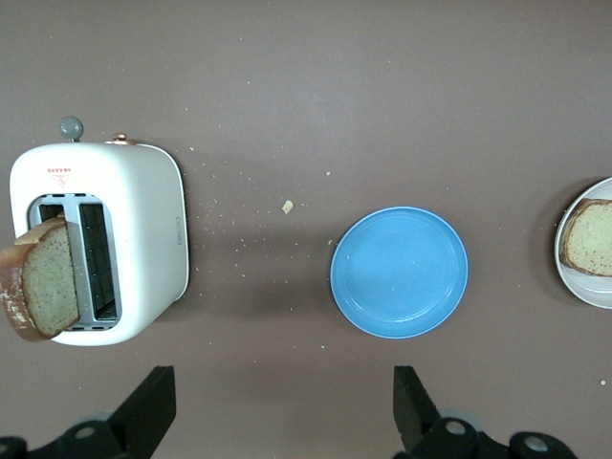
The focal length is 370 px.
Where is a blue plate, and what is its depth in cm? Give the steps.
Pixel: (398, 277)
Edges: (350, 321), (447, 224)
Apparent span = √((447 - 350)² + (321 - 224)²) = 137 px
Physical span ≈ 19.8 cm
Depth = focal length × physical span / apparent span = 370 × 19.8 / 137 = 53.5 cm
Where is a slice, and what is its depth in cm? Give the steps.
Pixel: (39, 301)
Edges: (29, 231), (44, 338)
Apparent span = √((44 - 29)² + (338 - 231)²) = 108 px
Physical span ≈ 10.2 cm
Depth = focal length × physical span / apparent span = 370 × 10.2 / 108 = 34.9 cm
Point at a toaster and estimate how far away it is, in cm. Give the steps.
Pixel: (116, 188)
Edges: (91, 143), (113, 343)
Apparent span = √((113 - 91)² + (343 - 143)²) = 201 px
Physical span ≈ 21.6 cm
Depth = focal length × physical span / apparent span = 370 × 21.6 / 201 = 39.8 cm
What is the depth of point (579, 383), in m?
0.59
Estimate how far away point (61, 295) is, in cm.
37.6
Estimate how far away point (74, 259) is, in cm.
39.4
